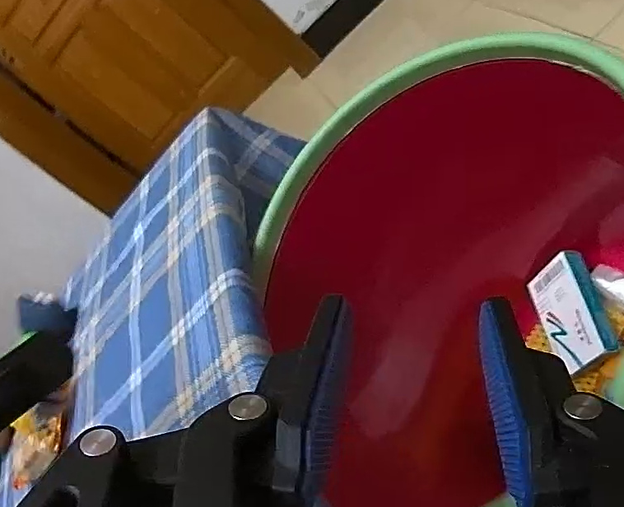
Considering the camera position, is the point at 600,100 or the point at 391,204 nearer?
the point at 600,100

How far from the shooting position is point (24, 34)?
1.65 metres

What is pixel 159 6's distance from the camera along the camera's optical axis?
1.69 metres

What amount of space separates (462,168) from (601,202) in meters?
0.10

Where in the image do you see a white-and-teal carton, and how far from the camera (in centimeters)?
(575, 312), 33.4 centimeters

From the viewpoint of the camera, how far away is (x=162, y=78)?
188.0cm

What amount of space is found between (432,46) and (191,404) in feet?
4.25

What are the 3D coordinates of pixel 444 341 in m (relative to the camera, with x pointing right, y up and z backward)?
(0.100, -0.070, -0.382)

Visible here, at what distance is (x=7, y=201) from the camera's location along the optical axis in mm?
1719

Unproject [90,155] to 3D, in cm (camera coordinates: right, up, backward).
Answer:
(-91.2, 35.8, -189.8)

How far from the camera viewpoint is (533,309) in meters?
0.39

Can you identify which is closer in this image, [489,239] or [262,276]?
[262,276]

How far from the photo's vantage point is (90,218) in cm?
186.6

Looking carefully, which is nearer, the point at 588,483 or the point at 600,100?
the point at 588,483

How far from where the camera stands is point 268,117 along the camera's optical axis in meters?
1.81

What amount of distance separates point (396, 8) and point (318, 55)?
0.34 metres

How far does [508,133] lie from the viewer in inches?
10.56

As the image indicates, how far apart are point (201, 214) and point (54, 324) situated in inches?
6.66
